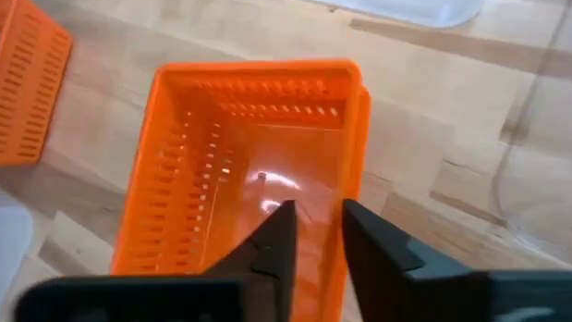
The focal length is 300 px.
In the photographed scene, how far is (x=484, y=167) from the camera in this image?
17.2 centimetres

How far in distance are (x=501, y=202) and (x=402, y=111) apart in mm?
77

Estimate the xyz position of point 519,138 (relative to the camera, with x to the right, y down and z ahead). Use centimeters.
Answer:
(13.6, -1.3, 16.9)

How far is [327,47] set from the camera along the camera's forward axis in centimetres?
21.4

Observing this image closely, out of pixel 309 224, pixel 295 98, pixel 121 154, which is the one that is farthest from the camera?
pixel 121 154

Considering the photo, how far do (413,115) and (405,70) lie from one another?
0.031 metres

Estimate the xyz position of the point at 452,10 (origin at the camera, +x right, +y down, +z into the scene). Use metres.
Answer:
(0.108, -0.098, 0.191)

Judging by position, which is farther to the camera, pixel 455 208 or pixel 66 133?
pixel 66 133

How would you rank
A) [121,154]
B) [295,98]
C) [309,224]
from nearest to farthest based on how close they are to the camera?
1. [295,98]
2. [309,224]
3. [121,154]

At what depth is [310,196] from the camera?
18.6cm

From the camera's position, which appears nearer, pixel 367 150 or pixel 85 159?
pixel 367 150

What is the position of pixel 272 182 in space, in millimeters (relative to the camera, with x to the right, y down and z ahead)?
(-9, 14, 196)

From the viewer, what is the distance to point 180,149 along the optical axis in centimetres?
17.5

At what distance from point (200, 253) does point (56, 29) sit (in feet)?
0.825

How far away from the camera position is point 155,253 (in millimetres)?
166

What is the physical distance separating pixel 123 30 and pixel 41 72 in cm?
8.1

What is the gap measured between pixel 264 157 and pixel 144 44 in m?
0.167

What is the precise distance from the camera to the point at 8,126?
25.7 cm

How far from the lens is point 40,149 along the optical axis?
285 mm

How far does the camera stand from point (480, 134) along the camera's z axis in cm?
17.5

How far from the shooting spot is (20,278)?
27.3 cm

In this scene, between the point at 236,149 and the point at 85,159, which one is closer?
the point at 236,149

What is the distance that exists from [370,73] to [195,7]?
16.2 cm
